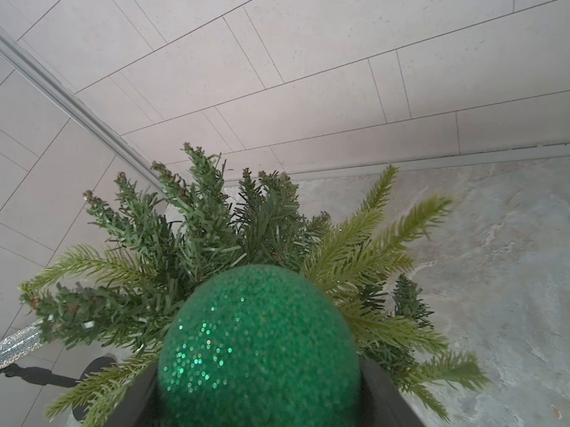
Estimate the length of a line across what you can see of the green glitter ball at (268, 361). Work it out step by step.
Real span: about 5.0 cm
Endpoints: (159, 361), (358, 361)
Apparent span = 358 - 159 = 199 px
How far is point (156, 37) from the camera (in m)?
0.513
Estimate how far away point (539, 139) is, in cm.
45.5
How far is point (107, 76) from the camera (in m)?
0.629
